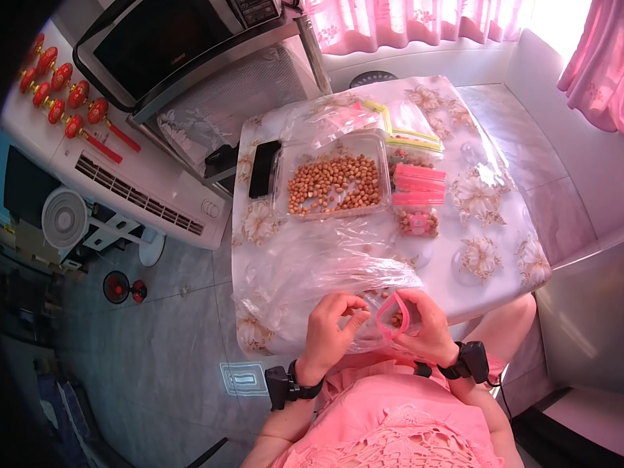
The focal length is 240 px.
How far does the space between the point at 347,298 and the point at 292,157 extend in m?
0.357

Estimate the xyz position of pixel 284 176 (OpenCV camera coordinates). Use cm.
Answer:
(-6.4, -12.9, 52.7)

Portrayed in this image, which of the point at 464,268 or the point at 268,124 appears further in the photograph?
the point at 268,124

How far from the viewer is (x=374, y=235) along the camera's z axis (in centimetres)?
39.7

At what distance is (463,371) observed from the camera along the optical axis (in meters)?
0.264

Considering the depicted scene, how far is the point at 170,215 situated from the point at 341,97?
2.733 feet

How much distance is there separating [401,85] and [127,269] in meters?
2.180

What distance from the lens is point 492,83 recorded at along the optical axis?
3.424 feet

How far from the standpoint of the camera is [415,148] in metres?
0.411

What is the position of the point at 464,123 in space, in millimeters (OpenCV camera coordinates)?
(352, -265, 438)

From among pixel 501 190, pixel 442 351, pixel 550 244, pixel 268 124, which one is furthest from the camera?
pixel 550 244

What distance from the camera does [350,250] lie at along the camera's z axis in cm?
36.4

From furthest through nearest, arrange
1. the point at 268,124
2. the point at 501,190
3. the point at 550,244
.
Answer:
the point at 550,244
the point at 268,124
the point at 501,190

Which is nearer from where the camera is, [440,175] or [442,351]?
[442,351]

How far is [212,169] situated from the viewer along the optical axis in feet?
2.852

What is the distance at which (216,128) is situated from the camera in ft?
2.029

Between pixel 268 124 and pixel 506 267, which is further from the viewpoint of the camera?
pixel 268 124

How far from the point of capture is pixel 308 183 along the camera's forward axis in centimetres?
49.6

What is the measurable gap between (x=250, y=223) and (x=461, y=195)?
1.477 feet

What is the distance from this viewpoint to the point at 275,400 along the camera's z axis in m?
0.290

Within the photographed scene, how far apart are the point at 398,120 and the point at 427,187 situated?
0.198 meters

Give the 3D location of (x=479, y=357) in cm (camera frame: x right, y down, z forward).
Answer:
(23.7, 18.7, 25.1)

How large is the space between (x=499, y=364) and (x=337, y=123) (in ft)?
2.064
